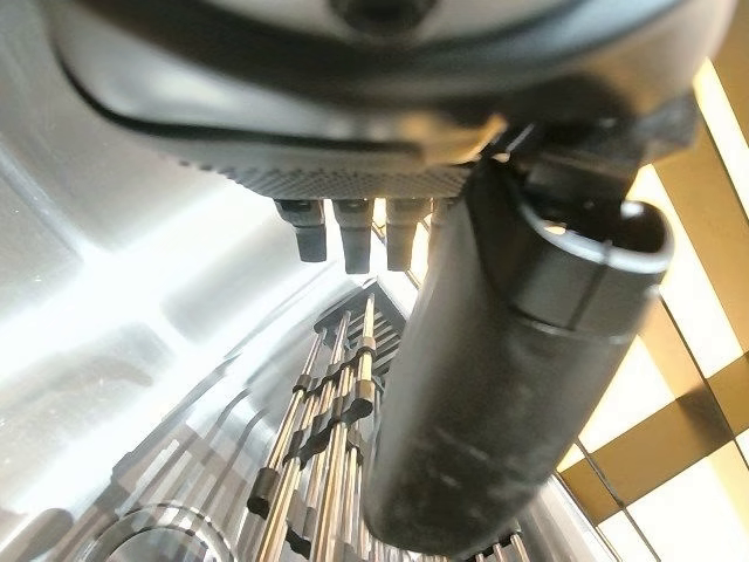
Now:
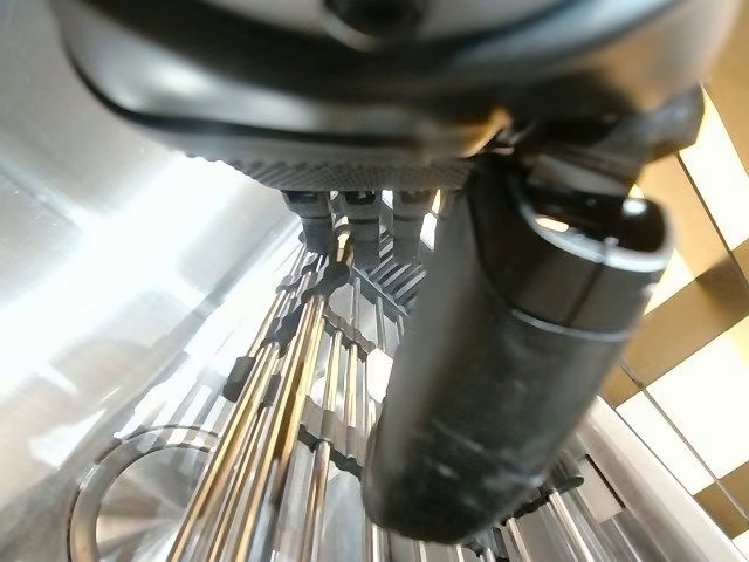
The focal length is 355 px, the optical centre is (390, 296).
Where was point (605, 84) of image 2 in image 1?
on the gripper
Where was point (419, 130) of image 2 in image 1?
on the gripper
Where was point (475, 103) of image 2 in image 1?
on the gripper
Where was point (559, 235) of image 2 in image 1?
on the gripper
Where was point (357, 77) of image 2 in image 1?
on the gripper
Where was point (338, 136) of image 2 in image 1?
on the gripper
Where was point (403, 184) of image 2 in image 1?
on the gripper
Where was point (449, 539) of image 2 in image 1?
on the gripper
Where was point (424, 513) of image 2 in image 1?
on the gripper
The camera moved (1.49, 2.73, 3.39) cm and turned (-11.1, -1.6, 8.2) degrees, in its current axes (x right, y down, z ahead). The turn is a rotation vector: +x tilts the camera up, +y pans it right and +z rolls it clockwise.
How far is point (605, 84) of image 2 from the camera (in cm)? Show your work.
Same point in image 1: it moves with the camera, so can't triangulate
Depth ≈ 4.6 cm
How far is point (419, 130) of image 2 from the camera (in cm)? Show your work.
Same point in image 1: it moves with the camera, so can't triangulate
Depth ≈ 5.2 cm
